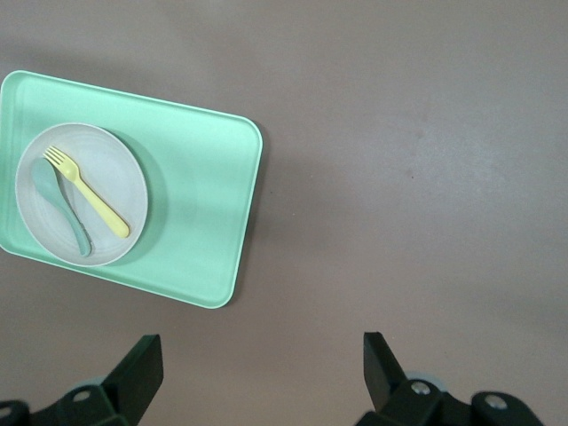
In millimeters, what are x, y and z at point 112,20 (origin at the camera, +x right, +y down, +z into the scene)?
(-229, -255, 448)

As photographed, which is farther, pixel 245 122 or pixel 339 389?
pixel 339 389

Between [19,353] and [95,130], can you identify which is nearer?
[95,130]

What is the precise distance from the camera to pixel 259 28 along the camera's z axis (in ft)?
1.39

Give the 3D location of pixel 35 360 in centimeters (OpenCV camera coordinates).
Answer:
(-41.0, 23.9, 55.5)

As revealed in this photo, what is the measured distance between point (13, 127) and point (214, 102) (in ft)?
0.99

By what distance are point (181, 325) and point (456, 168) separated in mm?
433

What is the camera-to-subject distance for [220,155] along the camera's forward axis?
0.46m

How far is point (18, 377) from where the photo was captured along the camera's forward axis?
565mm

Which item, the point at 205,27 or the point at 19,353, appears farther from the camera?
the point at 19,353

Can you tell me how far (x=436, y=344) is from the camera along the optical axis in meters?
0.45

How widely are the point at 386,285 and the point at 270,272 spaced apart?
15.6 cm

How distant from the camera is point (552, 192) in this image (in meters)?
0.40

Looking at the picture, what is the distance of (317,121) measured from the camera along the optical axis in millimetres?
431

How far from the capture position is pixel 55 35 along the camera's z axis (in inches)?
18.22

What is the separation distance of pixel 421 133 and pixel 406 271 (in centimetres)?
17.4

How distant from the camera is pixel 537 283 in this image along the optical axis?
42.2 cm

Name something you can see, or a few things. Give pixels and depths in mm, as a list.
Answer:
- plate [115, 169]: 475 mm
